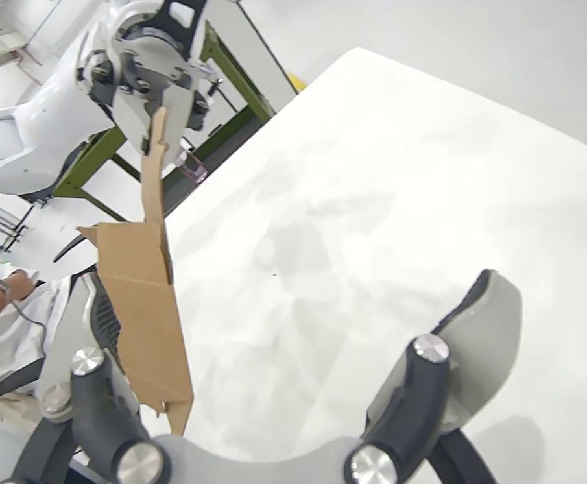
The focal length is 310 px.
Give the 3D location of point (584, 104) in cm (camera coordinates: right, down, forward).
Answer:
(81.9, -38.9, 85.3)

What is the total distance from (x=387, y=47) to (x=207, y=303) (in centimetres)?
160.3

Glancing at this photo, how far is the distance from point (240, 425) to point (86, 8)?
256.97 inches

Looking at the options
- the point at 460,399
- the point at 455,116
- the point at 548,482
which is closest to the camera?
the point at 460,399

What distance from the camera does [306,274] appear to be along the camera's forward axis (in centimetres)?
36.3

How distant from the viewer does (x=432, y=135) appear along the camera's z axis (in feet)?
1.158

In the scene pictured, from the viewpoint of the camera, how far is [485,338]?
0.236ft

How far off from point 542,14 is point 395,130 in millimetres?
1230

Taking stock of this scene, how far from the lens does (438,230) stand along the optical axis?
290 mm

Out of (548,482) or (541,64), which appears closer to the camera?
(548,482)

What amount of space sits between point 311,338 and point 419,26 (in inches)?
66.98

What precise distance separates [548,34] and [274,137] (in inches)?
44.46

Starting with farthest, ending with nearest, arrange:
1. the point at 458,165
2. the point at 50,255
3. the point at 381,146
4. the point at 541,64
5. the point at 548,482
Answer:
1. the point at 50,255
2. the point at 541,64
3. the point at 381,146
4. the point at 458,165
5. the point at 548,482

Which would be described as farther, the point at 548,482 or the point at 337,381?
the point at 337,381

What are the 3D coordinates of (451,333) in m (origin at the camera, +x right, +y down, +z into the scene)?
(0.038, 0.022, 0.075)

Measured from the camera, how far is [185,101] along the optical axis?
0.733 feet

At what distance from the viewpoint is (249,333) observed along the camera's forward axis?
1.203 ft

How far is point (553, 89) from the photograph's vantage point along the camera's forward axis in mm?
922

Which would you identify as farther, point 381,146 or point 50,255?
point 50,255

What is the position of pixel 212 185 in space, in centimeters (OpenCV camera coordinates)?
(-16.9, -12.1, 63.6)

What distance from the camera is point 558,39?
3.251 feet

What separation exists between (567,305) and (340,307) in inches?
6.89

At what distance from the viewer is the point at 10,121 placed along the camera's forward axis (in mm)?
385
